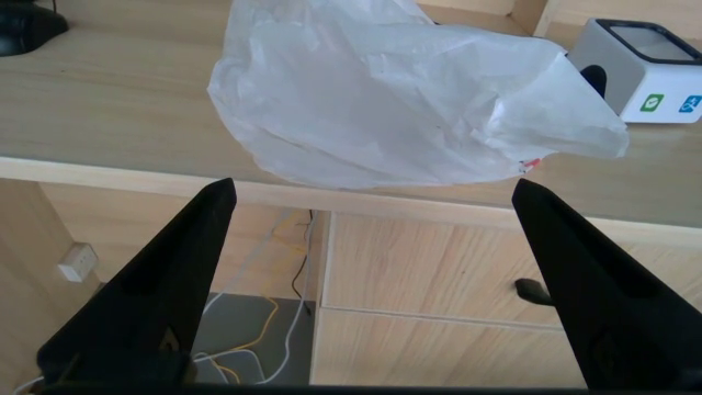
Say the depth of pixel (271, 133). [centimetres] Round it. 19
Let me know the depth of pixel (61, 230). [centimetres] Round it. 101
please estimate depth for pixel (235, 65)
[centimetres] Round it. 18
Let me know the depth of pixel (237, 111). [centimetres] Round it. 19
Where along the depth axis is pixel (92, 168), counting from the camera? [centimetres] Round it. 24
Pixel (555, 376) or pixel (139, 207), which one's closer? pixel (555, 376)
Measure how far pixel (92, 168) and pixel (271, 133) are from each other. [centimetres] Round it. 14
